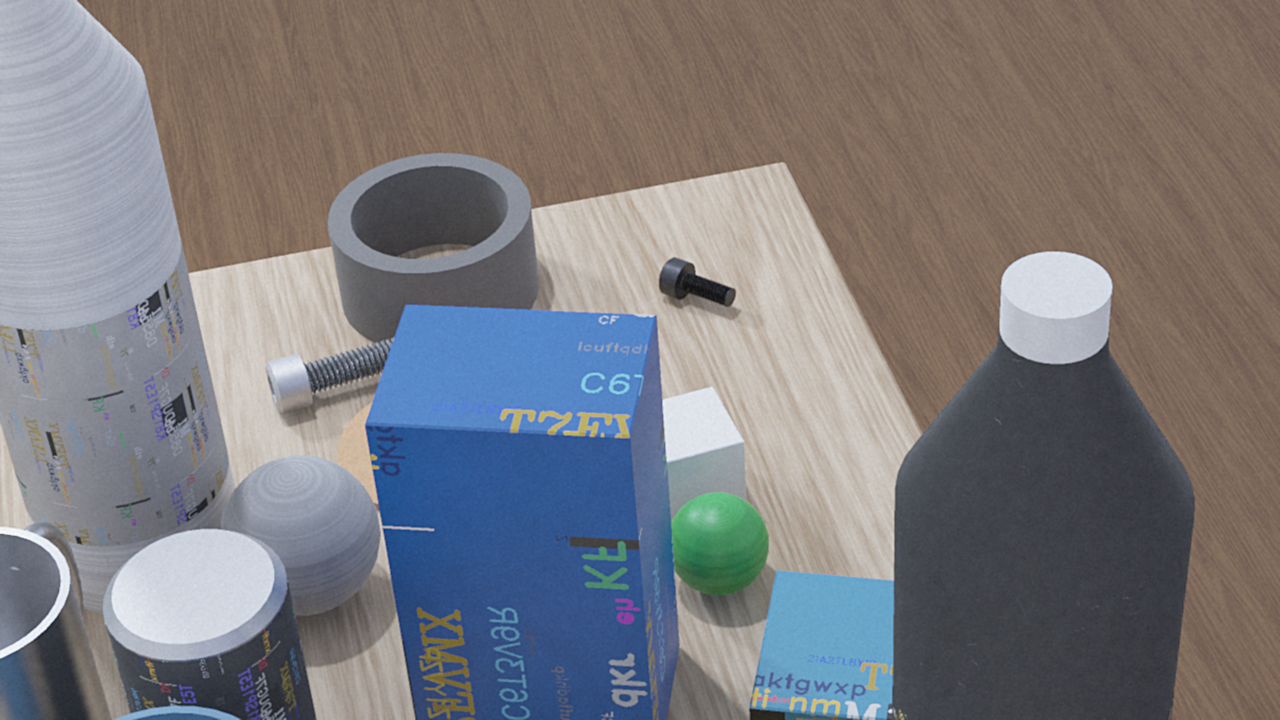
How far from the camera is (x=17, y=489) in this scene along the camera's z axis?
1.11 m

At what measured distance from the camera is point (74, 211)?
2.991ft

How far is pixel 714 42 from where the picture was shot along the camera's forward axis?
8.671 ft

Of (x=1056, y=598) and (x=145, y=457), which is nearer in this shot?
(x=1056, y=598)

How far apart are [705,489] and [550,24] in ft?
5.57

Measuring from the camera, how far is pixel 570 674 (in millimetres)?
925

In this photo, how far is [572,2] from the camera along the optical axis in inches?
107.26

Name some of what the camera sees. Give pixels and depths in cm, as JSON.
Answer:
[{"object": "mug", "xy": [59, 645], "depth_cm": 88.6}]

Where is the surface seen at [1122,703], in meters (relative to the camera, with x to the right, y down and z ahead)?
(0.143, 0.102, 0.726)

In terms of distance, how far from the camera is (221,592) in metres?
0.87

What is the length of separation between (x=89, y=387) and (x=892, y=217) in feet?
4.91

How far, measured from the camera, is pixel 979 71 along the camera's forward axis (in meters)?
2.57

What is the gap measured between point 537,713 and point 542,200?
1.52 metres

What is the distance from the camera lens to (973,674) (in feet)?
2.36

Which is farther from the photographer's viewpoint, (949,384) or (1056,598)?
(949,384)

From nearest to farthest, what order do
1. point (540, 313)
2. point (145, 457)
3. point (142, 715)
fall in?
point (142, 715), point (540, 313), point (145, 457)

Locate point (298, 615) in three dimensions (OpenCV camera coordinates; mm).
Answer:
(-142, 106, 1019)

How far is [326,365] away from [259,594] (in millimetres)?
276
